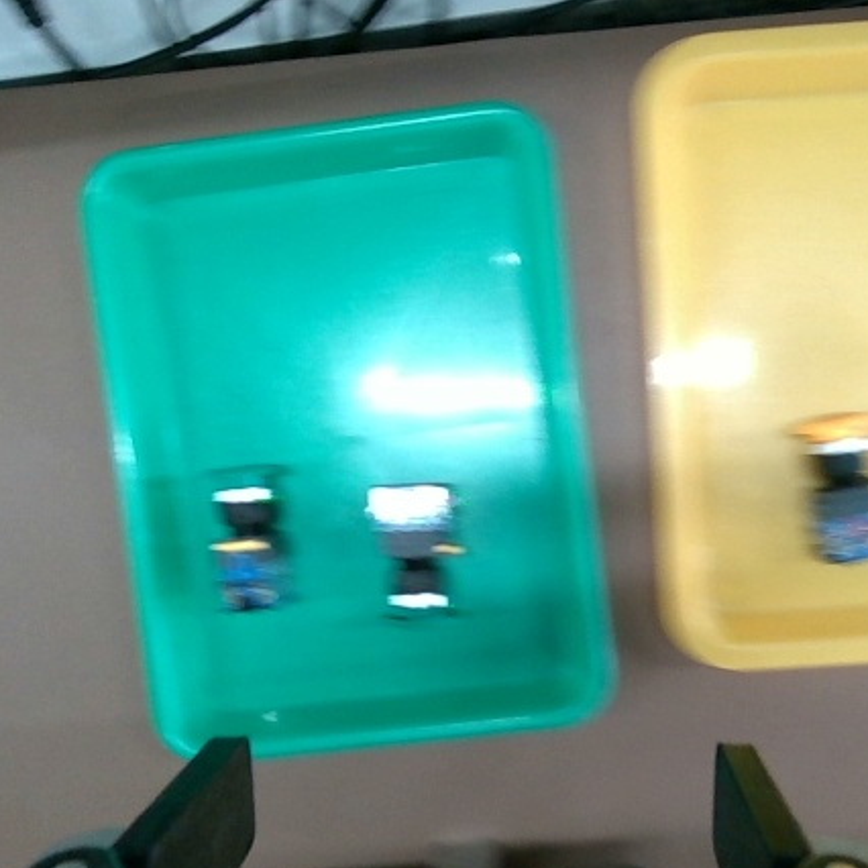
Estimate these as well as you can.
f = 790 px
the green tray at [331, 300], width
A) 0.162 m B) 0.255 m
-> B
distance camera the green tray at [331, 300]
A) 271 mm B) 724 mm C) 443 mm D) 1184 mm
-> C
